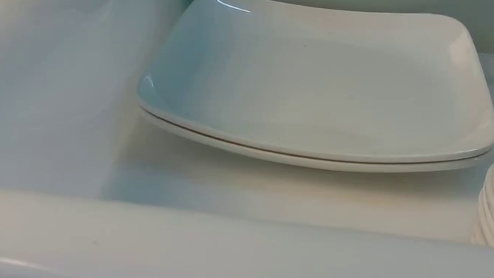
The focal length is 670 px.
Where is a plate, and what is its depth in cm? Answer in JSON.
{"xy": [292, 80], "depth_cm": 48.2}
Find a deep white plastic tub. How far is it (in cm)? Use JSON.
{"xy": [128, 273], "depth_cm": 14.2}
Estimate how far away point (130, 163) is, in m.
0.405
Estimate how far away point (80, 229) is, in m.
0.154
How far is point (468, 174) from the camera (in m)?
0.416
